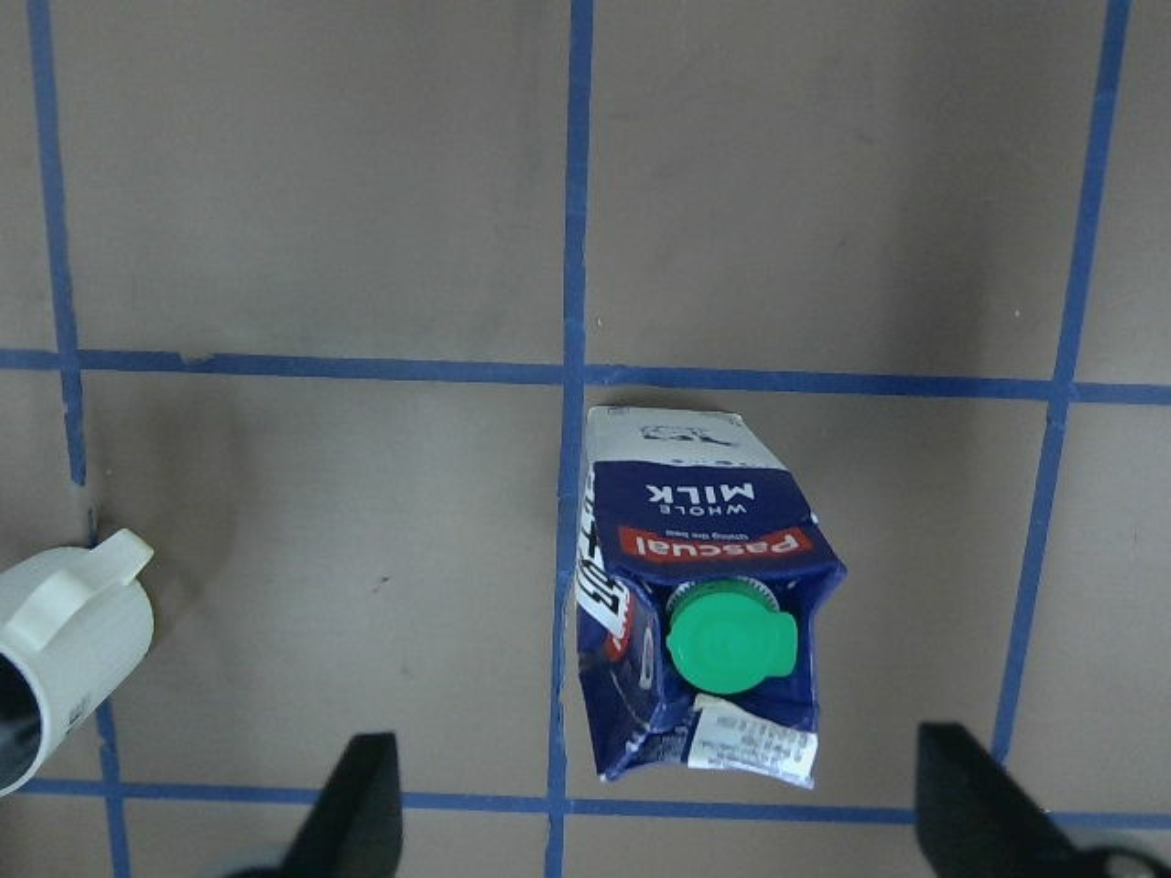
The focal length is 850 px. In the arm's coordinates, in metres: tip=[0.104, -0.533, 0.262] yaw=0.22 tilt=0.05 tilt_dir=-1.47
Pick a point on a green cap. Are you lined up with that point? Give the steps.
Green cap: at (730, 644)
Going straight down, the gripper lands at: (634, 600)
Offset right in the picture ~ 0.026 m
Offset up in the picture ~ -0.012 m
Picture right, in the arm's axes = (cos(yaw), sin(yaw)) = (cos(0.22), sin(0.22)) = (0.976, 0.218)
Picture up, in the arm's axes = (-sin(yaw), cos(yaw)) = (-0.218, 0.976)
Move = offset right * picture right + offset up * picture up = 0.026 * (0.976, 0.218) + (-0.012) * (-0.218, 0.976) = (0.028, -0.006) m
Goal = tip + move = (0.104, -0.533) + (0.028, -0.006) = (0.132, -0.539) m
Length of the move = sqrt(0.028**2 + (-0.006)**2) = 0.029 m
Lined up (within 0.02 m)? 0.029 >= 0.02, so no
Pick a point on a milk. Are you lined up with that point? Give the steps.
Milk: at (705, 604)
Going straight down, the gripper lands at: (634, 600)
Offset right in the picture ~ 0.018 m
Offset up in the picture ~ 0.000 m
Picture right, in the arm's axes = (cos(yaw), sin(yaw)) = (cos(0.22), sin(0.22)) = (0.976, 0.218)
Picture up, in the arm's axes = (-sin(yaw), cos(yaw)) = (-0.218, 0.976)
Move = offset right * picture right + offset up * picture up = 0.018 * (0.976, 0.218) + 0.000 * (-0.218, 0.976) = (0.018, 0.004) m
Goal = tip + move = (0.104, -0.533) + (0.018, 0.004) = (0.122, -0.529) m
Length of the move = sqrt(0.018**2 + 0.004**2) = 0.018 m
Lined up (within 0.02 m)? 0.018 < 0.02, so yes
